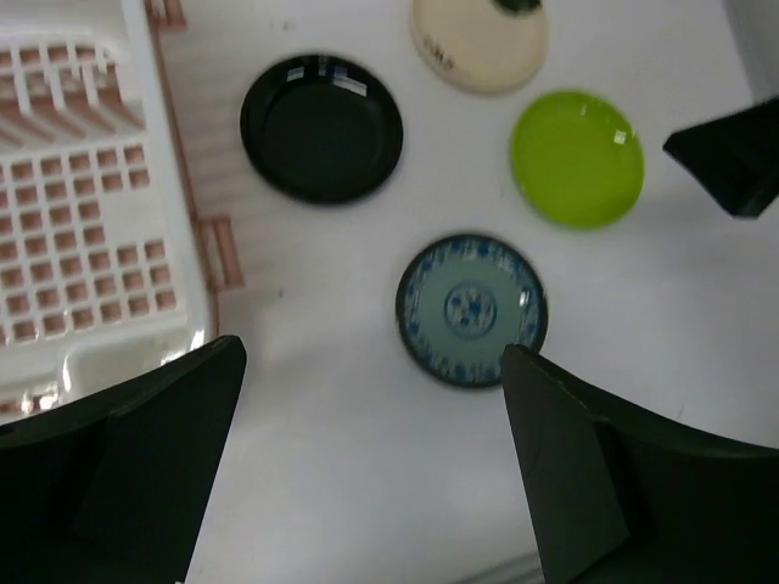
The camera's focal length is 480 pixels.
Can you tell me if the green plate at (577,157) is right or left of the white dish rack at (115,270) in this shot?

right

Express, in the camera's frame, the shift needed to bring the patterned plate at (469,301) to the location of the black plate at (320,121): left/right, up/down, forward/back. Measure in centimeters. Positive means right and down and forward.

(-14.2, -17.0, -1.1)

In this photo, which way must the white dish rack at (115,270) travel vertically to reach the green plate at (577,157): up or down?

up

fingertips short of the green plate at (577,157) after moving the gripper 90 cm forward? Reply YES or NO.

NO

